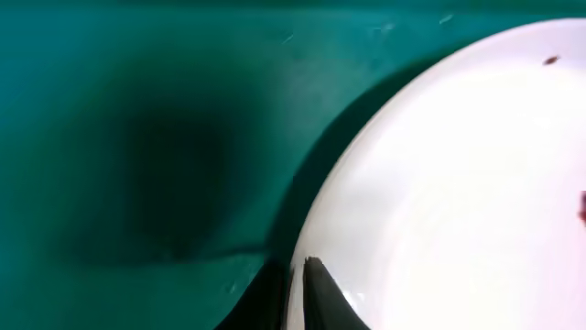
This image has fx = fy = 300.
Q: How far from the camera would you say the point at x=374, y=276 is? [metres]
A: 0.112 meters
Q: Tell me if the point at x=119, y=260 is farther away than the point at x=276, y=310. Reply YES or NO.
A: YES
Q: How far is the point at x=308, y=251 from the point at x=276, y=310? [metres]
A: 0.031 meters
